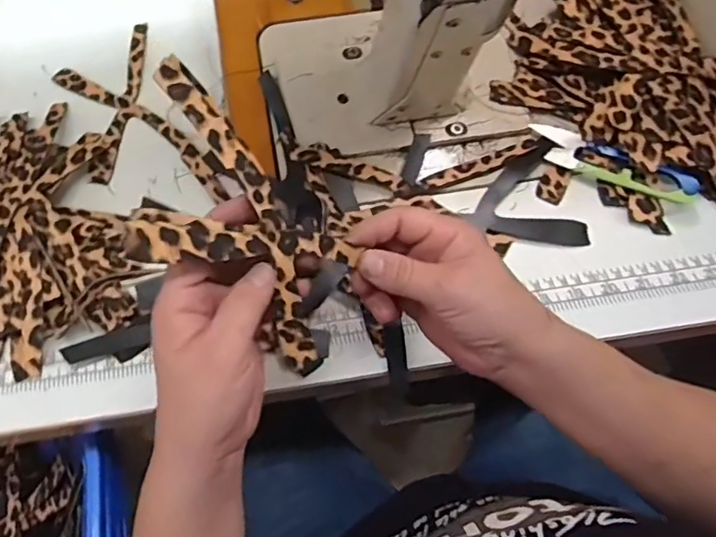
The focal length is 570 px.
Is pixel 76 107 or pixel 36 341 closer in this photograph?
pixel 36 341

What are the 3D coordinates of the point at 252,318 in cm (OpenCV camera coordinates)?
(-5.3, 2.4, 28.2)

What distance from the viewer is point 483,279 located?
0.323 m

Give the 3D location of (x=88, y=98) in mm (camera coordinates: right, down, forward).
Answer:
(-240, -151, 462)

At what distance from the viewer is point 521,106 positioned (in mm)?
476

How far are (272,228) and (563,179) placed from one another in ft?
0.898

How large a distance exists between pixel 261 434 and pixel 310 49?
0.398 metres

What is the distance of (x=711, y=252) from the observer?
1.514 feet

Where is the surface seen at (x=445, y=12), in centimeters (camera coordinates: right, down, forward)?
(5.0, -15.1, 32.7)

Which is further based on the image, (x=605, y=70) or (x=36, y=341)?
(x=605, y=70)

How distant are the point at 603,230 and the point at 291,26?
0.991ft

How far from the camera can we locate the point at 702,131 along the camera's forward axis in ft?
1.458

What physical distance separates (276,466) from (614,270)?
0.372m

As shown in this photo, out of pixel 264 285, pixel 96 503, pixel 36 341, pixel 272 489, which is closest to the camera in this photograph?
pixel 264 285

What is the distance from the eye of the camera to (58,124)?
0.435 metres

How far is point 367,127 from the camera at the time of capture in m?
0.461

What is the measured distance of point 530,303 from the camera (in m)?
0.335

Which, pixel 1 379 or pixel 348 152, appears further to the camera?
pixel 348 152

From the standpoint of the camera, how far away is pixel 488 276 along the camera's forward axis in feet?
1.065

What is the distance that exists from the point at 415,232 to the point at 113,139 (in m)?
0.279

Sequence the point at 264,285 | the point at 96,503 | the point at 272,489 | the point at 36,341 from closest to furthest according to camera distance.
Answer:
the point at 264,285
the point at 36,341
the point at 96,503
the point at 272,489

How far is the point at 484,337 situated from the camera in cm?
32.6

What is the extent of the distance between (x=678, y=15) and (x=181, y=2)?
43.3 centimetres
